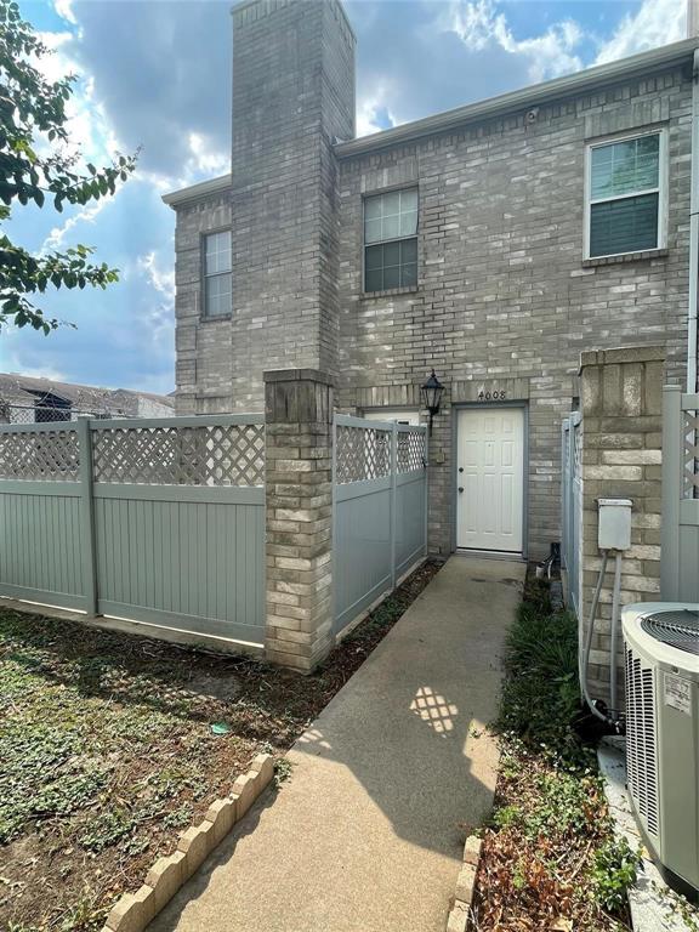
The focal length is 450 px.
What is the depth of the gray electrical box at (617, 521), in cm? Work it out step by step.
Opposite edges: (615, 498), (613, 550)
True size ≈ 28.6 cm
Size in pixels = √((615 - 613)² + (550 - 498)²) = 52 px
Distance = focal length × true size / size in pixels = 450 × 28.6 / 52 = 247.5 cm
